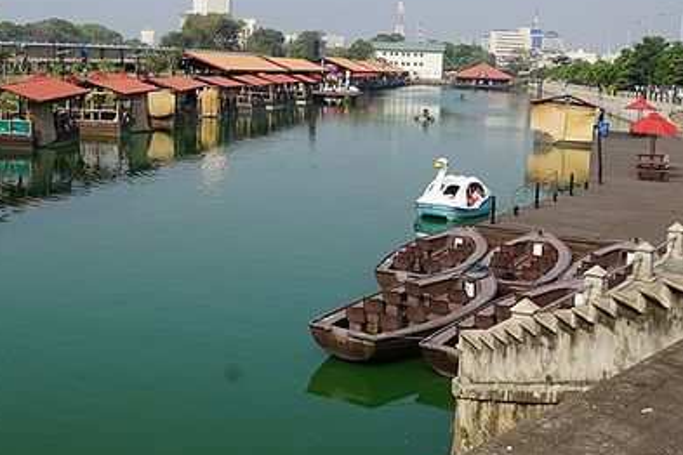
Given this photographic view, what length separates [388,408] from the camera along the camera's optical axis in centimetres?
1695

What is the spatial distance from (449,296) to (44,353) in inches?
328

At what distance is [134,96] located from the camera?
61.6m

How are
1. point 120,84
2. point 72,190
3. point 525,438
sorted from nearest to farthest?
1. point 525,438
2. point 72,190
3. point 120,84

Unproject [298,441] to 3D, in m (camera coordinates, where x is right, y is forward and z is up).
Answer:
(-0.72, 15.68, -3.51)

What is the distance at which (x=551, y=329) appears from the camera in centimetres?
1359

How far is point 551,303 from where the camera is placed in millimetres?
18398

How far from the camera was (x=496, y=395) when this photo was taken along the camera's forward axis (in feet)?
46.3

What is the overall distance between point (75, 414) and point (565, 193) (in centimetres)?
2695

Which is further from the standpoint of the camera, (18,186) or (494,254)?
(18,186)

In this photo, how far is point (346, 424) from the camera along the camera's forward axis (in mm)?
16401

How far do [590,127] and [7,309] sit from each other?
44.3 metres

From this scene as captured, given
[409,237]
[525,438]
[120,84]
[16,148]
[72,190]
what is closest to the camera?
[525,438]

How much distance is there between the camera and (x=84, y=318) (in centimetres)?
2142

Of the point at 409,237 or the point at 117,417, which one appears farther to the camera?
the point at 409,237

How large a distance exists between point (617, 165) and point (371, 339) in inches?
1206

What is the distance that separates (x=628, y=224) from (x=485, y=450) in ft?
73.1

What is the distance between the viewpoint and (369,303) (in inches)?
740

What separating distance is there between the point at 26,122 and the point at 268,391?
3684cm

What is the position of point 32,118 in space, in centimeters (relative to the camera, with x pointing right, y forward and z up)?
(-1663, 5003, 584)

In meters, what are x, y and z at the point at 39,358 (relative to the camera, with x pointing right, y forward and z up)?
(-6.01, 18.63, -2.61)

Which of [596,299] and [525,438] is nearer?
[525,438]

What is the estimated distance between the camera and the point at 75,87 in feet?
179
